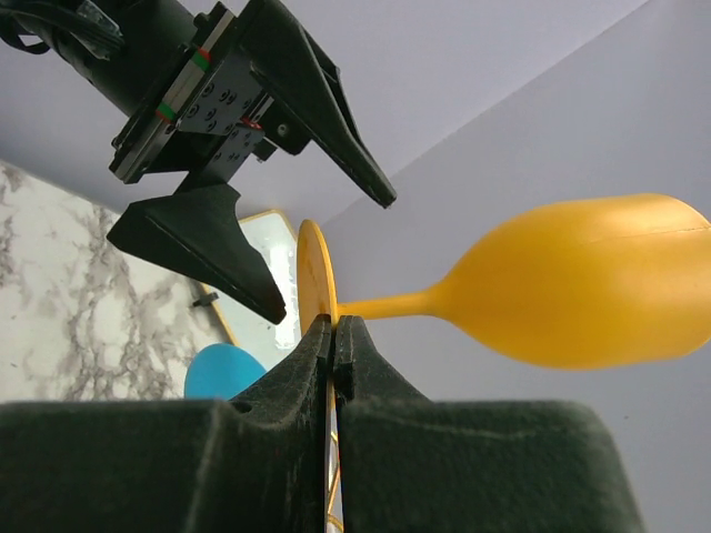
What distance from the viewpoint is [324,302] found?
0.150 metres

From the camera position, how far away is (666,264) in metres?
0.164

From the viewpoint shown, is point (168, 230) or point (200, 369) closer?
point (168, 230)

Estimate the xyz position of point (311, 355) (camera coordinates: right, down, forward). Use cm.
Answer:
(-1.1, 2.1, 10.4)

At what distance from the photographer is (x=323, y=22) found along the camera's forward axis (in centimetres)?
57.9

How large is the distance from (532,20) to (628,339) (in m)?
0.699

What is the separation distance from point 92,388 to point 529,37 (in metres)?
0.818

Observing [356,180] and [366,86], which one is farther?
[366,86]

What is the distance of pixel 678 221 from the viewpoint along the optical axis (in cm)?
17.2

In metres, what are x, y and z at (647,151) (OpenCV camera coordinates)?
(0.453, -0.183, 0.676)

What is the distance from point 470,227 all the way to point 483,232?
0.027 meters

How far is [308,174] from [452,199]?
0.896ft

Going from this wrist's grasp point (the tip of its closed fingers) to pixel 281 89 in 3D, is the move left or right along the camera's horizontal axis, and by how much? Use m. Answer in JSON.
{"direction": "left", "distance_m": 0.020}

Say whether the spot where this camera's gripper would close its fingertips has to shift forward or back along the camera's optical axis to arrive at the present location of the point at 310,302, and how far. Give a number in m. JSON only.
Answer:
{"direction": "forward", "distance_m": 0.021}

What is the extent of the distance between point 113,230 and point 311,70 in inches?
4.02

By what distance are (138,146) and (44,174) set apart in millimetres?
582

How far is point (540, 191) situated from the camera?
0.742 metres

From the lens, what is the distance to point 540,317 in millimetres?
166

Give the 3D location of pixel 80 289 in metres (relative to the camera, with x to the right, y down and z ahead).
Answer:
(-0.352, 0.026, 0.550)

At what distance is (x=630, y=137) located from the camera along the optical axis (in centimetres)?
69.4

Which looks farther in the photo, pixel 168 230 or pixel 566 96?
pixel 566 96

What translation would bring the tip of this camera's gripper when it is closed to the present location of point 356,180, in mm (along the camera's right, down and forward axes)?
(6, -50, 9)

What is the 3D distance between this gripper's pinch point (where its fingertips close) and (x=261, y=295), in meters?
0.046

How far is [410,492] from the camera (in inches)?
1.20

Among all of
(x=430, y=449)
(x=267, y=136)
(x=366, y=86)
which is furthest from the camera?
(x=366, y=86)

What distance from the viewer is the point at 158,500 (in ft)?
0.098

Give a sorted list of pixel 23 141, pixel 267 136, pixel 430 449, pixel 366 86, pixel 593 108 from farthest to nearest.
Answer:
pixel 593 108, pixel 366 86, pixel 23 141, pixel 267 136, pixel 430 449
